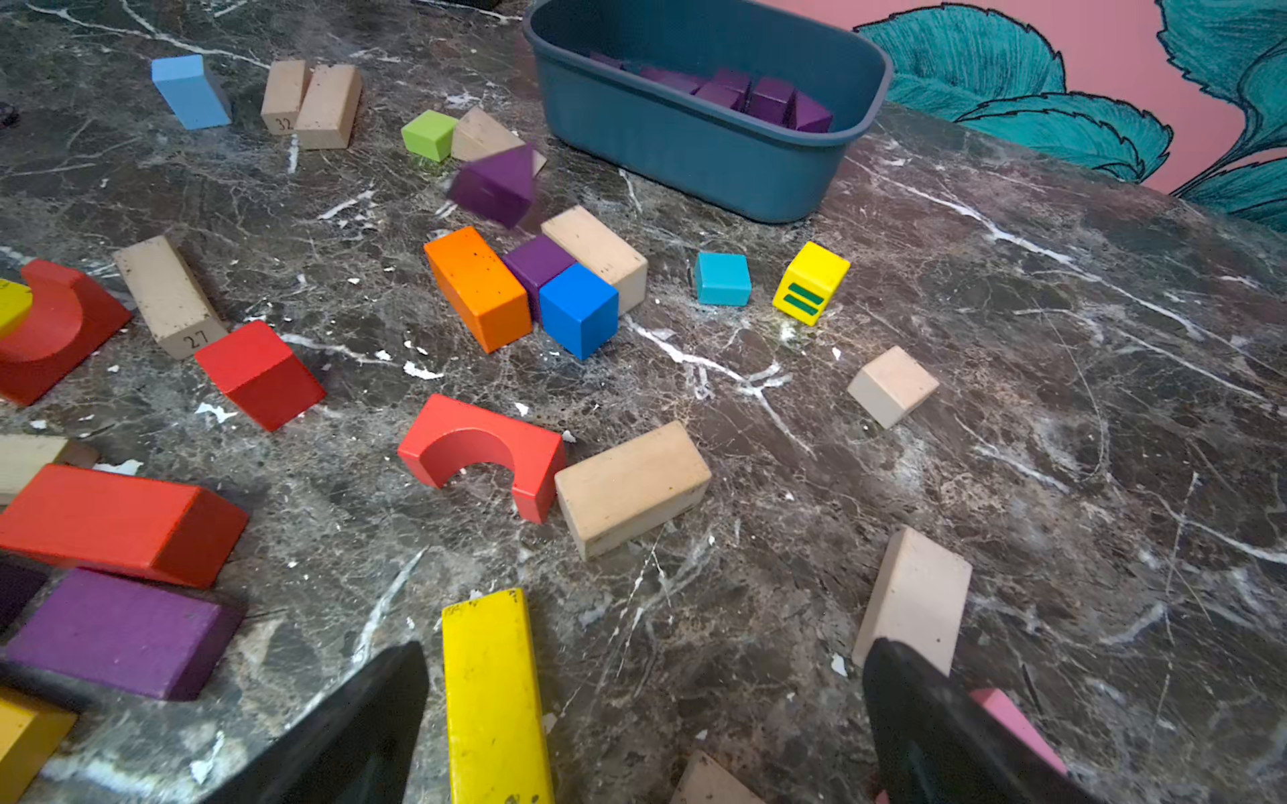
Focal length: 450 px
Q: left or right: which way does the blue cube at column 578, row 299 go to reach the purple cube at column 114, row 632?
A: Left
Q: right or left: where does the orange block at column 480, row 286 have to go to get to the purple cube at column 114, row 632?
A: Left
Q: If the fingers spread to 20mm, is the blue cube at column 578, row 299 too wide for them?
A: Yes
